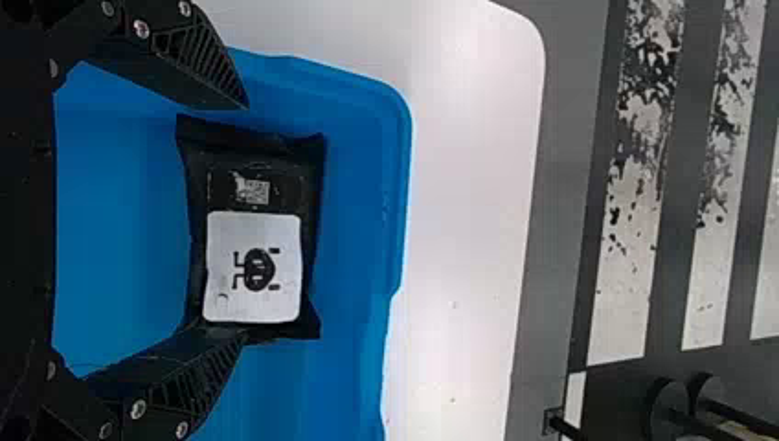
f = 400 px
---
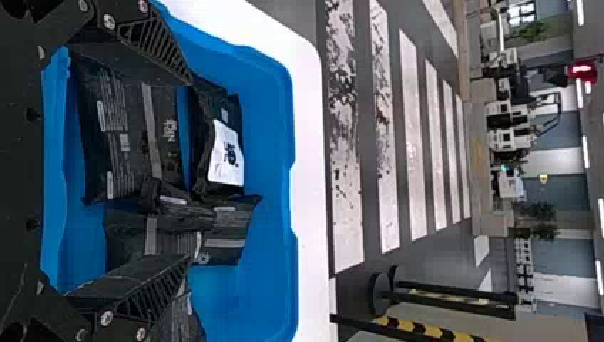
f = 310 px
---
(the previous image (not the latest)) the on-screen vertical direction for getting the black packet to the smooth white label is down
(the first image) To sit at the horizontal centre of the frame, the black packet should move right.
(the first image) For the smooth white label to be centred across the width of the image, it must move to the right.
